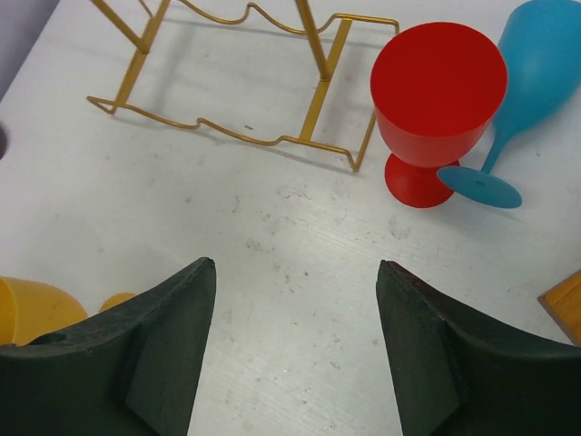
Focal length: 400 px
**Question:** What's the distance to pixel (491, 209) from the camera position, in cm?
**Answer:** 37.1 cm from the camera.

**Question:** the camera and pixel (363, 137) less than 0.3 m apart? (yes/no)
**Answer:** no

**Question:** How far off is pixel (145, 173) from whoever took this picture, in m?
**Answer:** Roughly 0.490 m.

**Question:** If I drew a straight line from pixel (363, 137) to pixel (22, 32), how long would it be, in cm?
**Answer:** 54.2 cm or so.

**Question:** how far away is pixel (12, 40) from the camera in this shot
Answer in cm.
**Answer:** Looks like 58.6 cm.

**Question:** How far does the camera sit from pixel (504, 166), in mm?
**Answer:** Depth: 377 mm.

